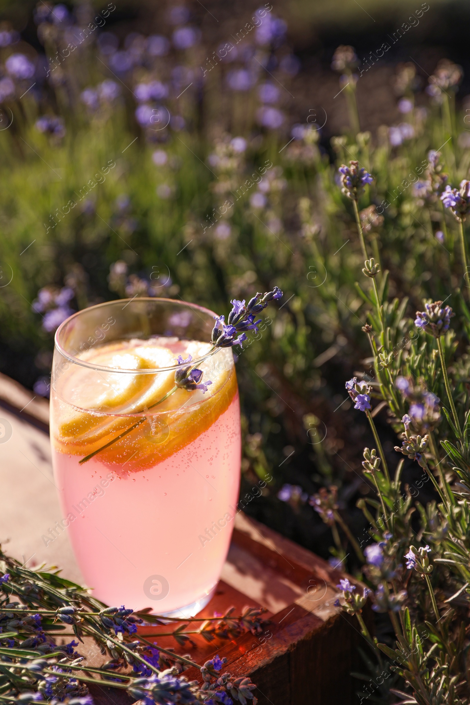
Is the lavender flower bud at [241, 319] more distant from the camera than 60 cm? nope
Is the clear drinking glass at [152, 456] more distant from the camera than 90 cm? nope
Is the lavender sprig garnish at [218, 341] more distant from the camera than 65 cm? nope
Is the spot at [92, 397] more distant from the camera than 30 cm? yep
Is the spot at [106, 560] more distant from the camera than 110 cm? nope
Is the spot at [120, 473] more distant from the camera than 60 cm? nope
